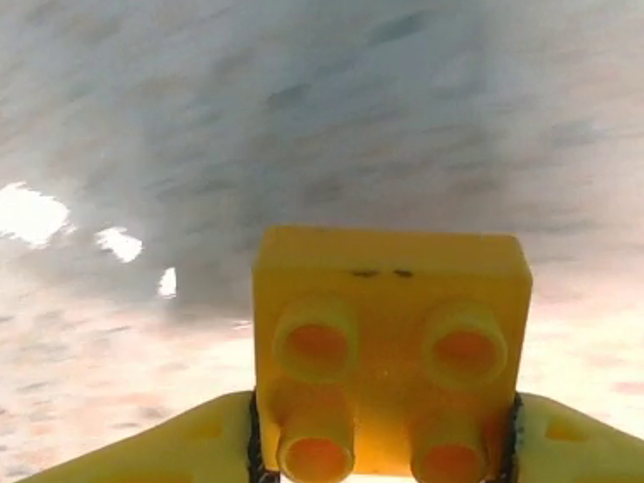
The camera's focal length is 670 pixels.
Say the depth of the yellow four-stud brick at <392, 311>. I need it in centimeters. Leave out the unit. 7.7
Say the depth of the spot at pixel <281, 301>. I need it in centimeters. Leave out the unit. 7.8
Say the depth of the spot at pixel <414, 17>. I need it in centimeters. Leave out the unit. 9.0
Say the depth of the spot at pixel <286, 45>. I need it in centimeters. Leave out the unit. 9.2
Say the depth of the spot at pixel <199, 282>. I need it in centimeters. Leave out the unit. 10.7
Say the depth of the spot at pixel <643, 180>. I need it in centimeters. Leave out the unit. 10.1
